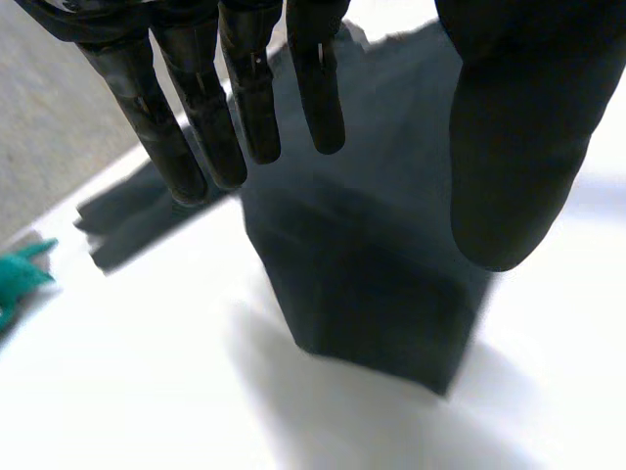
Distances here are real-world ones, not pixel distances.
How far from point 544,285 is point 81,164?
753mm

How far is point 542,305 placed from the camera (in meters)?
0.193

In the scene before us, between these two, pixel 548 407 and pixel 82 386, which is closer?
pixel 548 407

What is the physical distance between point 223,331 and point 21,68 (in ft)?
2.101

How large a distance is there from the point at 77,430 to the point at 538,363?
26.5 cm

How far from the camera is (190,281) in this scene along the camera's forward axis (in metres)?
0.301

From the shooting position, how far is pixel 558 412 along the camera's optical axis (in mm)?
158

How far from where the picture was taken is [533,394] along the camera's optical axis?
0.166m

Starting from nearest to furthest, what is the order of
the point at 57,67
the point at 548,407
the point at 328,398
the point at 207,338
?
the point at 548,407, the point at 328,398, the point at 207,338, the point at 57,67

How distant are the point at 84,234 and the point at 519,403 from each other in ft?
1.574

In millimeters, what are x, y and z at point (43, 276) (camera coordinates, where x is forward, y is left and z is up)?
(392, 279, -40)

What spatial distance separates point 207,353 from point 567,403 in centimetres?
19.3

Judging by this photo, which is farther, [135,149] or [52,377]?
[135,149]

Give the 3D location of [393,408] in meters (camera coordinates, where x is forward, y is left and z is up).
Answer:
(0.182, -0.038, -0.081)

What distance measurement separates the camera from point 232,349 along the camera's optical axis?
0.239 meters

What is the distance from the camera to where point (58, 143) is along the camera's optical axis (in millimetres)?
666

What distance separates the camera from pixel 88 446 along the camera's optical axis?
0.225 m

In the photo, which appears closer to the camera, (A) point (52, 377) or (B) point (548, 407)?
(B) point (548, 407)

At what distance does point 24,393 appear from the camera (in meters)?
0.283

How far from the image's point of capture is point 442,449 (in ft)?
0.535

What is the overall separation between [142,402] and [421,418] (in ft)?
0.548

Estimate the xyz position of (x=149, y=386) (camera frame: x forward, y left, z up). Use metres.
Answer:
(0.242, 0.105, -0.094)

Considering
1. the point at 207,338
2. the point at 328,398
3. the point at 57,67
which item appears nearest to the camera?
the point at 328,398
